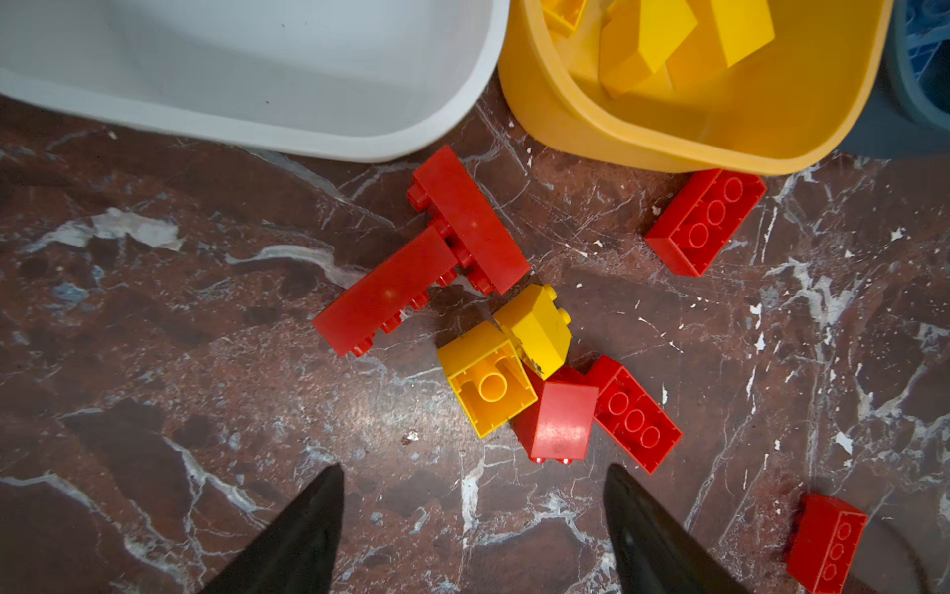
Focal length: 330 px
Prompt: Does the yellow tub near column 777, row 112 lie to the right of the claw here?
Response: Yes.

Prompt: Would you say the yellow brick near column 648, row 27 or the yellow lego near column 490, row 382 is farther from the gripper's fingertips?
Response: The yellow brick.

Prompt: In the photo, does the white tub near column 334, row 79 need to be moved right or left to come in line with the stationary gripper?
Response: Right.

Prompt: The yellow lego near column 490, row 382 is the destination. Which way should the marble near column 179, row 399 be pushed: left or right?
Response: Right.

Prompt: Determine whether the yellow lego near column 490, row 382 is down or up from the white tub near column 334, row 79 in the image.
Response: Down.

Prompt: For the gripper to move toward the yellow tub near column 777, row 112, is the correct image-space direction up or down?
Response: Up.

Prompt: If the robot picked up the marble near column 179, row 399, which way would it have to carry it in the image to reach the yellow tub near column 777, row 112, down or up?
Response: Up.

